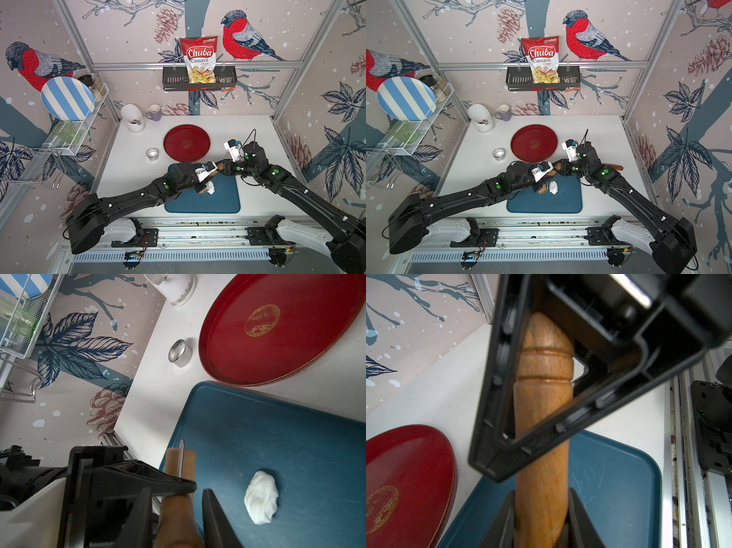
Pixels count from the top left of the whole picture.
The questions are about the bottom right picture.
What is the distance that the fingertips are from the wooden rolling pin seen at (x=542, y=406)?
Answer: 6.2cm
